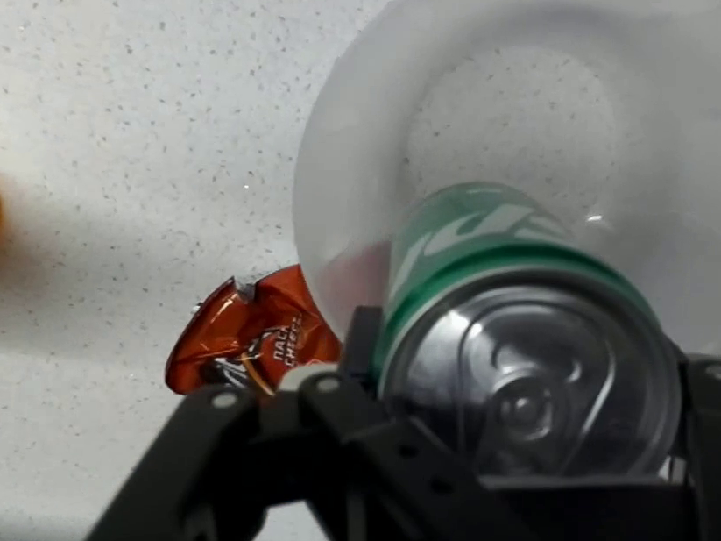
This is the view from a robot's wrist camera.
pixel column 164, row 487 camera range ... 0.095 m.
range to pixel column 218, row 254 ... 0.350 m.
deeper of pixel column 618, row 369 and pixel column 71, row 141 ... Pixel column 71, row 141.
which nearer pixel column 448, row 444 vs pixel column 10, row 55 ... Pixel column 448, row 444.
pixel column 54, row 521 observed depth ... 0.418 m.
